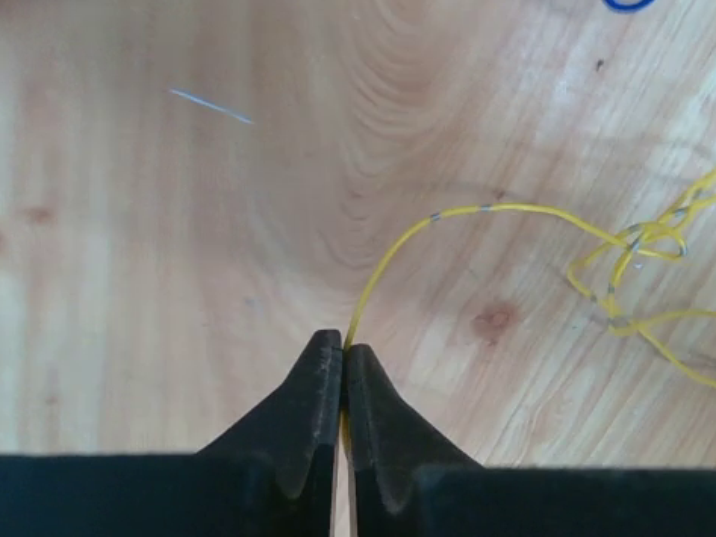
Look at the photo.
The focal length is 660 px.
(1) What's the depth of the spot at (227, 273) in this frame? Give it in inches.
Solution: Its depth is about 7.9 inches.
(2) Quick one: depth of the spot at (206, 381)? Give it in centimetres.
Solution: Roughly 22.4 centimetres from the viewpoint.
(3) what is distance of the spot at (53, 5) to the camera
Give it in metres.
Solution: Depth: 0.163 metres.
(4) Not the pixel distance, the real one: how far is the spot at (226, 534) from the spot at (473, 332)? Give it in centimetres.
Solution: It comes to 17.8 centimetres.
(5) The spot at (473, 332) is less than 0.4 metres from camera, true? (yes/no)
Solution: Yes
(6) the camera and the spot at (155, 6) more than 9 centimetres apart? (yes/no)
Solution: Yes
